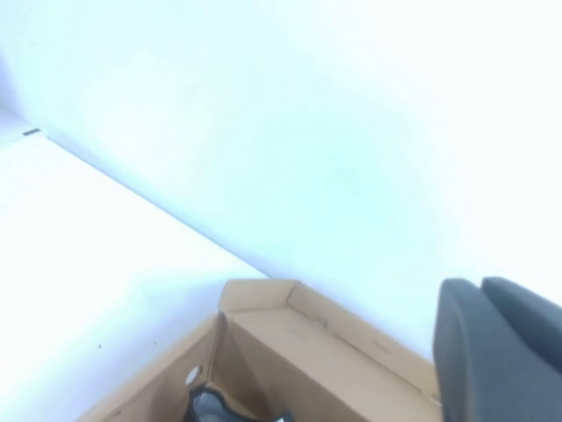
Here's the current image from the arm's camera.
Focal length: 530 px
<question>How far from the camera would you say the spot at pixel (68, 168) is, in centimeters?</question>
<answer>106.1</answer>
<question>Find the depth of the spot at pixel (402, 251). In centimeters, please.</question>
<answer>70.2</answer>
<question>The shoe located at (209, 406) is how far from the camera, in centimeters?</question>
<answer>55.2</answer>
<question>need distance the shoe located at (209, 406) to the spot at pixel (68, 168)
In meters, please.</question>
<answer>0.679</answer>
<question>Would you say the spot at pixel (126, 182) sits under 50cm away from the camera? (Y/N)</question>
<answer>N.</answer>
